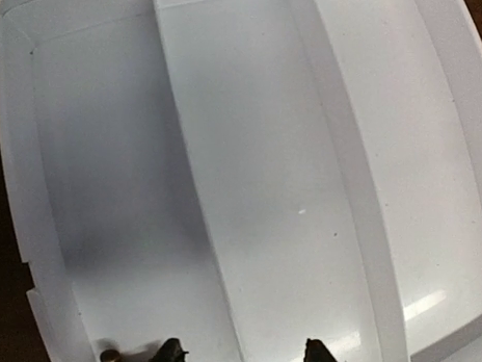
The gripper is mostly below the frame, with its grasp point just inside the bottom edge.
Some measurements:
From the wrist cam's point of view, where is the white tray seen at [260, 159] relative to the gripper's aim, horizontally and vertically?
8 mm to the right / 19 mm up
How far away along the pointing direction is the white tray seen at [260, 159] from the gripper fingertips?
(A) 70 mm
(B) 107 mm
(B)
